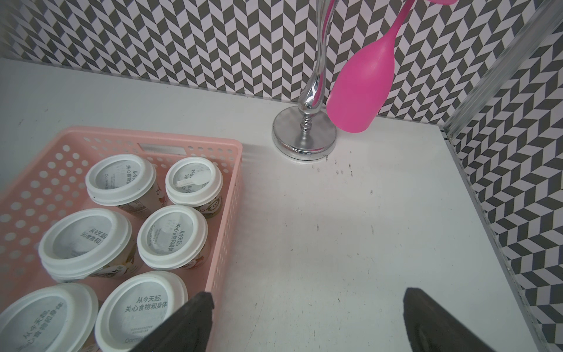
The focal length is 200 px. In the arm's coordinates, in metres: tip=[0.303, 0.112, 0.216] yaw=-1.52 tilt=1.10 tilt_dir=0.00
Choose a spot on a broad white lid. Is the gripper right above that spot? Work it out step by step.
Broad white lid: pixel (155, 290)
Going straight down, the gripper lands at: (282, 323)
Gap right in the image ≈ -0.136 m
Gap up in the image ≈ 0.021 m
Image right, in the arm's axes = (cos(yaw), sin(yaw)) = (cos(-1.52), sin(-1.52)) = (0.051, -0.999)
Image up, in the arm's axes = (-sin(yaw), cos(yaw)) = (0.999, 0.051)
Move = gap right * image right + gap up * image up = -0.136 * (0.051, -0.999) + 0.021 * (0.999, 0.051) = (0.014, 0.137) m
Goal = tip + move = (0.303, 0.112) + (0.014, 0.137) = (0.317, 0.249) m
Distance to move = sqrt(0.014^2 + 0.137^2) = 0.138 m
Lined up (within 0.02 m)? 0.138 >= 0.02, so no
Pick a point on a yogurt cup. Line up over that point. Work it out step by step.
Yogurt cup: pixel (88, 245)
Going straight down, the gripper lands at: (282, 323)
Gap right in the image ≈ -0.221 m
Gap up in the image ≈ 0.061 m
Image right, in the arm's axes = (cos(yaw), sin(yaw)) = (cos(-1.52), sin(-1.52)) = (0.051, -0.999)
Image up, in the arm's axes = (-sin(yaw), cos(yaw)) = (0.999, 0.051)
Move = gap right * image right + gap up * image up = -0.221 * (0.051, -0.999) + 0.061 * (0.999, 0.051) = (0.050, 0.224) m
Goal = tip + move = (0.303, 0.112) + (0.050, 0.224) = (0.353, 0.336) m
Distance to move = sqrt(0.050^2 + 0.224^2) = 0.230 m
Lined up before moving (within 0.02 m)? 0.230 >= 0.02, so no
